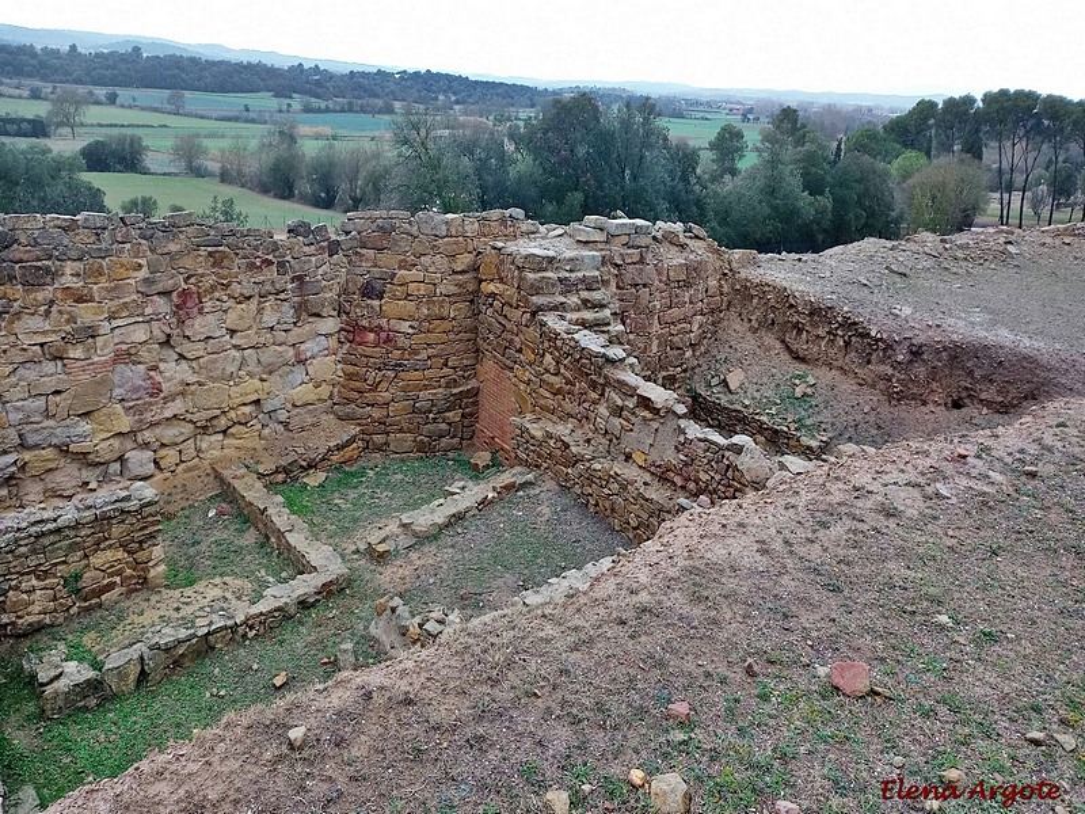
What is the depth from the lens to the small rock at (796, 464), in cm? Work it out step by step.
Edge pixels: (777, 459), (815, 470)
Actual size across the view: about 36.0 cm
Size in pixels = sqrt((815 - 777)^2 + (470 - 459)^2) = 40 px
Focal length: about 820 px
Distance = focal length * actual size / size in pixels = 820 * 36.0 / 40 = 738.0 cm
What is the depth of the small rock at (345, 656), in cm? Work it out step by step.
Edge pixels: (345, 642), (345, 670)
Actual size across the view: about 24.3 cm
Size in pixels = 670 - 642 = 28 px
Distance = focal length * actual size / size in pixels = 820 * 24.3 / 28 = 711.6 cm
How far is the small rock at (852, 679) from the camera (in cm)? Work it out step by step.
Edge pixels: (830, 679), (870, 679)
Actual size across the view: about 21.8 cm
Size in pixels = 870 - 830 = 40 px
Distance = focal length * actual size / size in pixels = 820 * 21.8 / 40 = 446.9 cm
